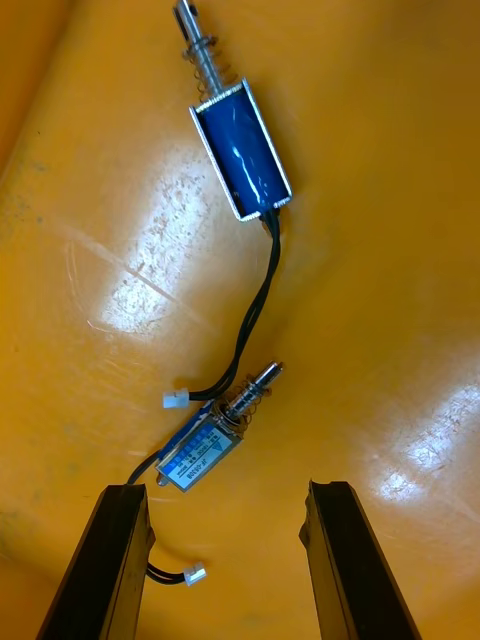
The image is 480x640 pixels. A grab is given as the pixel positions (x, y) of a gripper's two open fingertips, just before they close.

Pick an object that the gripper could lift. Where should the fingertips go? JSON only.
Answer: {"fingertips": [[141, 369], [245, 465]]}

